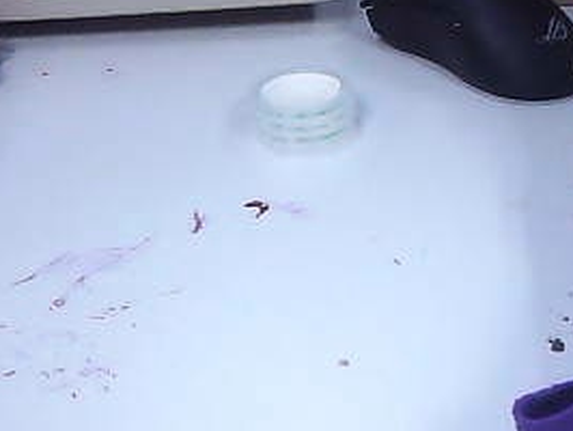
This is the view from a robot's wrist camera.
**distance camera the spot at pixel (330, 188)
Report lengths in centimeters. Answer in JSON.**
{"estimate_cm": 39.8}

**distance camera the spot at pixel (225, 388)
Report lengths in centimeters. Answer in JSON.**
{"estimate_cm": 30.9}

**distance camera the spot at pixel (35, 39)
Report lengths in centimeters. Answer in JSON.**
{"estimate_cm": 54.8}

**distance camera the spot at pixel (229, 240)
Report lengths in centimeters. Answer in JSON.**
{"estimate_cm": 37.6}

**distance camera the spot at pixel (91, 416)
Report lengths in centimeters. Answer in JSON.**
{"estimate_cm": 30.7}

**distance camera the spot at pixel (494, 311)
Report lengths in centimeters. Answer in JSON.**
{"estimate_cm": 32.4}

